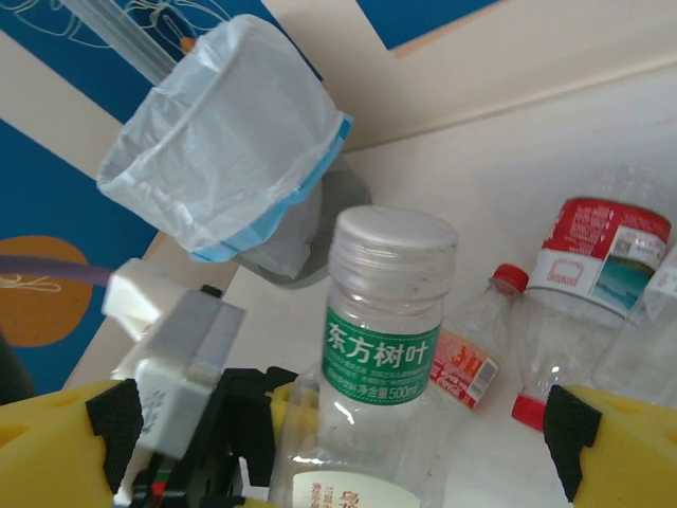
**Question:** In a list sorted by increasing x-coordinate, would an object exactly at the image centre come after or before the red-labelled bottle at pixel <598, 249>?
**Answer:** before

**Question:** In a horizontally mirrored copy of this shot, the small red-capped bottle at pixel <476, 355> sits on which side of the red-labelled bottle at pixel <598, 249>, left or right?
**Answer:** right

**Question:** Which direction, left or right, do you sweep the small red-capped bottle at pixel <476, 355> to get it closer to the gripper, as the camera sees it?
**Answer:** left

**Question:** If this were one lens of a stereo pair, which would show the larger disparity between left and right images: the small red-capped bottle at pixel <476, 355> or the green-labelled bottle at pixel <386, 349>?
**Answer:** the green-labelled bottle

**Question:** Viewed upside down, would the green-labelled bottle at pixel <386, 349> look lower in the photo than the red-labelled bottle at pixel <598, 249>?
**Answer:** no

